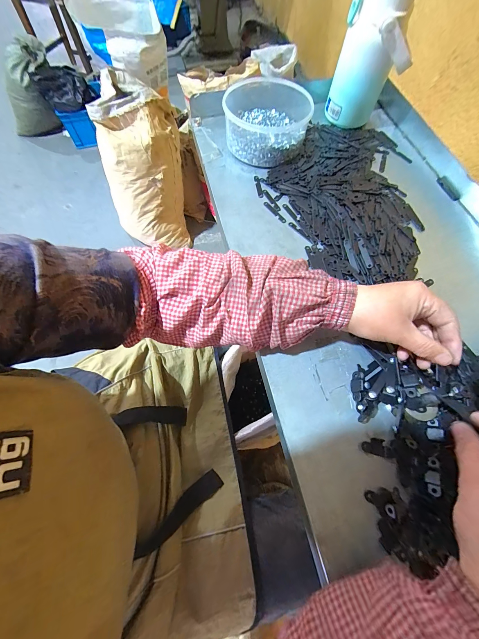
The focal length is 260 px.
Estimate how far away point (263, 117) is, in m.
0.426
